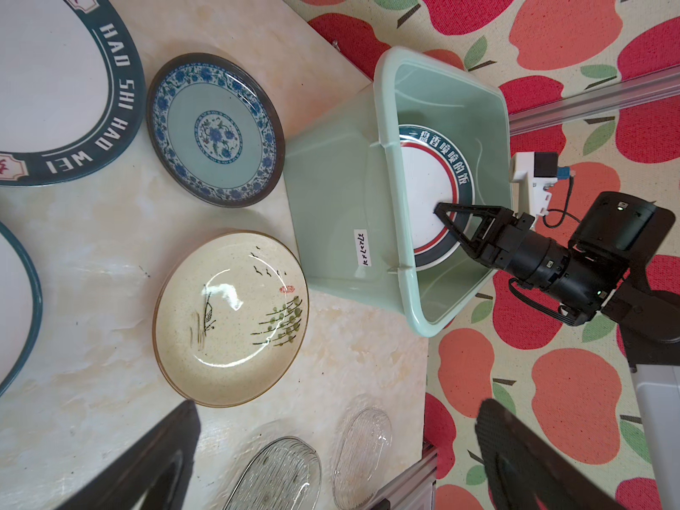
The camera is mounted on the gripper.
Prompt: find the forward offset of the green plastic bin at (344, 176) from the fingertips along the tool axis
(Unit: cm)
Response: around 24.0 centimetres

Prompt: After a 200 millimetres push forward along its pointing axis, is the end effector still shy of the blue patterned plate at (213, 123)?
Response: yes

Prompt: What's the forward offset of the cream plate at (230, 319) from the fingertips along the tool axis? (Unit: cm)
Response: around 20.0 centimetres

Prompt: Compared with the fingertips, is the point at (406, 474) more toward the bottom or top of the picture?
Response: bottom

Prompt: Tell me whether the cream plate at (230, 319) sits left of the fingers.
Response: yes

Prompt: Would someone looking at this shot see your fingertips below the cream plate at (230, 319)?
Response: yes

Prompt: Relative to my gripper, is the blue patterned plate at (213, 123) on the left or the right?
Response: left

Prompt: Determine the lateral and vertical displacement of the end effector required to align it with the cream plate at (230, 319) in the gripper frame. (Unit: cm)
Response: left: 12.2 centimetres, then down: 12.7 centimetres

